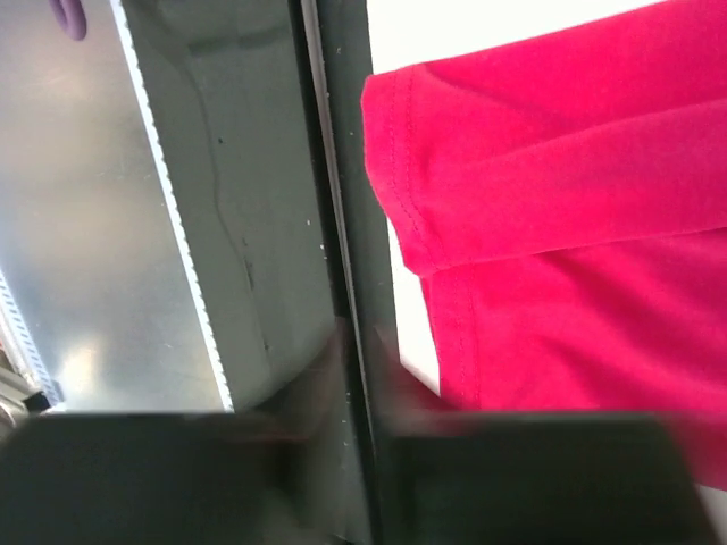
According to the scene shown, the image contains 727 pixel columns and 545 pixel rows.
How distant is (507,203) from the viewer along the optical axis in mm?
169

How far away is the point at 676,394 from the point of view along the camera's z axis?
171 mm

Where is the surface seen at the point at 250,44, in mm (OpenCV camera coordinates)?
(-55, -113, 217)

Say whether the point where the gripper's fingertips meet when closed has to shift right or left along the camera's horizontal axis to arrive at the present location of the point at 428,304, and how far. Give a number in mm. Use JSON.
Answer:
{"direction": "right", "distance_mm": 34}

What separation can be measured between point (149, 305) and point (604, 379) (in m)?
0.328

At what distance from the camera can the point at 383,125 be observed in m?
0.172

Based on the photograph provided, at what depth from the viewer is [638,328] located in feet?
0.555

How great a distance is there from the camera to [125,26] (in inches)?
9.95

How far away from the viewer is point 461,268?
19.8 cm

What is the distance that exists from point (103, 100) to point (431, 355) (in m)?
0.268

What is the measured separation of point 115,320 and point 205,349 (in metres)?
0.123

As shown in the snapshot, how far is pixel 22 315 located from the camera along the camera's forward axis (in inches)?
20.43

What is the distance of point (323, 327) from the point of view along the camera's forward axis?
0.879 ft

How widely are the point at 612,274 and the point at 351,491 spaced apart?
242mm

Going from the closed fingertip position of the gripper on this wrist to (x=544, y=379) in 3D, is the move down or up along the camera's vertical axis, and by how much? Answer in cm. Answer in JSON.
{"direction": "down", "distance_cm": 2.7}

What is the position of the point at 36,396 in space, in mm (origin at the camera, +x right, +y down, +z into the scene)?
(-442, 168, 598)

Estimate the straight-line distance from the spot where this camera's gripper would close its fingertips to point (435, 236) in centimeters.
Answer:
6.3

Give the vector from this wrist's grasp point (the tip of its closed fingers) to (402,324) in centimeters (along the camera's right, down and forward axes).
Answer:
(2.4, 0.6, 8.9)

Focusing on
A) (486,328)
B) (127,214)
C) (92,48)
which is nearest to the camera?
(486,328)

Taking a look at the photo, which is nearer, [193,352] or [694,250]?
[694,250]

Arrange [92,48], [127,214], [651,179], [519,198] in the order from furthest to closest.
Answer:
[127,214] > [92,48] > [519,198] > [651,179]

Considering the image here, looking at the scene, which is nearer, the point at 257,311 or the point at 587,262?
the point at 587,262

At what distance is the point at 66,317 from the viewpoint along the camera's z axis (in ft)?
1.496

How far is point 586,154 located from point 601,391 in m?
0.102

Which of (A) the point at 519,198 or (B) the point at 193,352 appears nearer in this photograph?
(A) the point at 519,198

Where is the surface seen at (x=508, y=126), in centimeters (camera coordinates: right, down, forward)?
(5.2, -5.2, 15.6)

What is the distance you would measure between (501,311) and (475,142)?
0.257 ft
